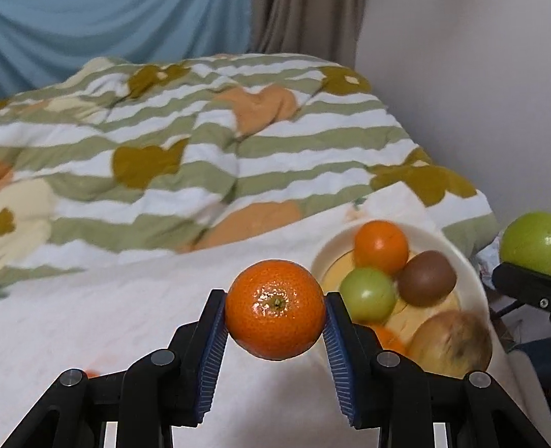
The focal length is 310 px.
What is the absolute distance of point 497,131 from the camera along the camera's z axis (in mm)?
652

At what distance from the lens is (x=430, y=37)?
2.521ft

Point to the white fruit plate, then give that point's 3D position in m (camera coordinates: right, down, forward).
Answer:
(472, 275), at (0.212, 0.056, 0.287)

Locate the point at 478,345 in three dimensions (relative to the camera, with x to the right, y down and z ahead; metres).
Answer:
(0.154, 0.093, 0.189)

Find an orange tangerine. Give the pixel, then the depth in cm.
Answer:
[275,309], 10.3 cm

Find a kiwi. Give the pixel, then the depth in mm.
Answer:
(425, 277), 276 mm

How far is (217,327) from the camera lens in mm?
96

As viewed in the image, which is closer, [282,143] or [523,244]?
[523,244]

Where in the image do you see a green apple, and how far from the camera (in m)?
(367, 294), 0.252 m

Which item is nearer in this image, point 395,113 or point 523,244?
point 523,244

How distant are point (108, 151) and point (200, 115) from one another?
242 mm

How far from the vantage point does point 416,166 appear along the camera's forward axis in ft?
2.03

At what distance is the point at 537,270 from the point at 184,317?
283 mm

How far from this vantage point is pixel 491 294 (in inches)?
27.57

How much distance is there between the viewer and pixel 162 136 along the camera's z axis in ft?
2.43

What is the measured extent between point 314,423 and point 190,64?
3.609 feet

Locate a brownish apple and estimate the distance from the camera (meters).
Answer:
[450,343], 0.192 meters

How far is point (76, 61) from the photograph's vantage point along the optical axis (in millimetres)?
1054

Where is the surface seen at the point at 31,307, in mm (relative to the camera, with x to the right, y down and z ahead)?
(-273, 94, 262)

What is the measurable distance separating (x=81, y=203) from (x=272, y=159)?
1.489ft

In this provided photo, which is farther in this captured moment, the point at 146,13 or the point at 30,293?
the point at 146,13

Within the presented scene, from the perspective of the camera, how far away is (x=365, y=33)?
108.1 centimetres
